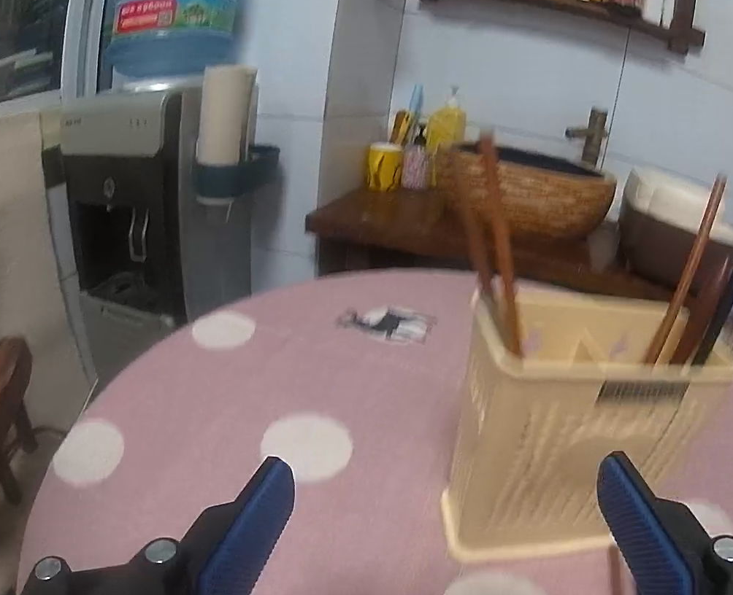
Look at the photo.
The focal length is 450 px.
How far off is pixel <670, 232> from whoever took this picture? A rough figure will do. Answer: ~0.61 m
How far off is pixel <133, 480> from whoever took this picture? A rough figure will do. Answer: ~0.28 m
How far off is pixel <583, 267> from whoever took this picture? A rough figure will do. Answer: ~0.72 m
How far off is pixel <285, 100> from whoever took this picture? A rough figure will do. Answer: ~0.85 m
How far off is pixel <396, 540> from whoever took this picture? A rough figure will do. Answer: ~0.26 m
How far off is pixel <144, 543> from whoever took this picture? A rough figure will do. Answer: ~0.24 m
